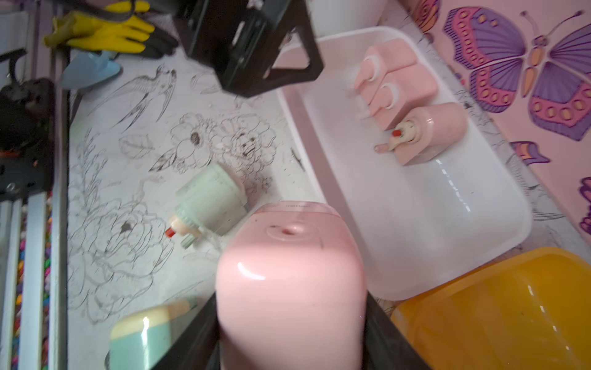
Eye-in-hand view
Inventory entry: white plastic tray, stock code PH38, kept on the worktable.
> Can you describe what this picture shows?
A gripper holds a pale pink object above a table with a floral line-drawing pattern, near a white tray holding more pink objects, a yellow container, green and cream objects, and a pink surface with a purple butterfly.
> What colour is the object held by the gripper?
The object in the gripper is pale pink.
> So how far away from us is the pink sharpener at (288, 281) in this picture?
6.4 centimetres
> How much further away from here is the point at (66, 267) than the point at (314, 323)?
20.2 centimetres
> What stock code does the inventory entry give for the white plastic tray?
The stock code given for the tray is PH38.
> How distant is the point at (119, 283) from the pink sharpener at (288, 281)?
30.8 centimetres
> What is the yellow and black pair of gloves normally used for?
Protecting the hands during work.
